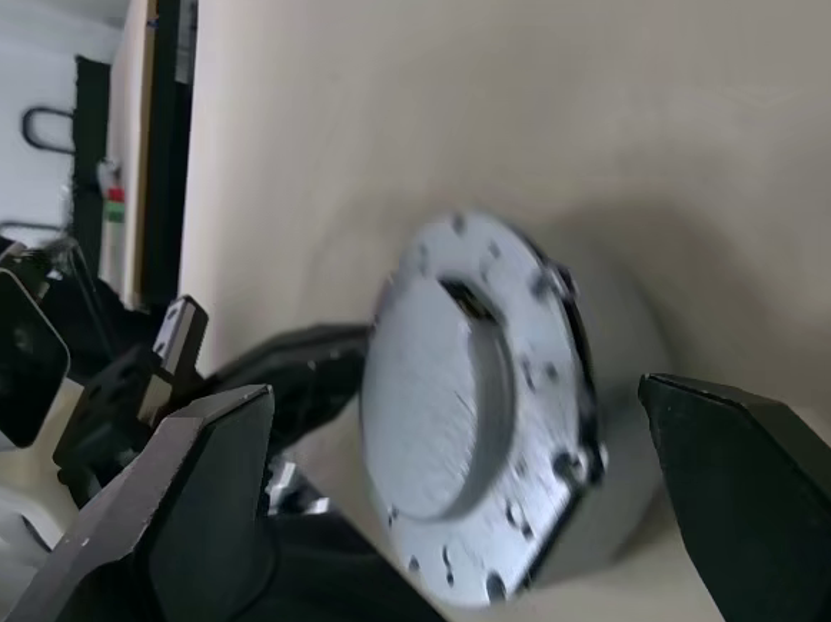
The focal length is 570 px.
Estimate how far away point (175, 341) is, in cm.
20.0
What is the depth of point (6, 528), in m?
0.195
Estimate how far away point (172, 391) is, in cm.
18.8
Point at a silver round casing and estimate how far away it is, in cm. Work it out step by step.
Position in the image: (511, 459)
Edges: (499, 599), (522, 236)
Span in pixels = sqrt((522 - 499)^2 + (599 - 236)^2) = 364 px
Real span: about 7.5 cm
Distance = focal length * real span / span in pixels = 570 * 7.5 / 364 = 11.7 cm
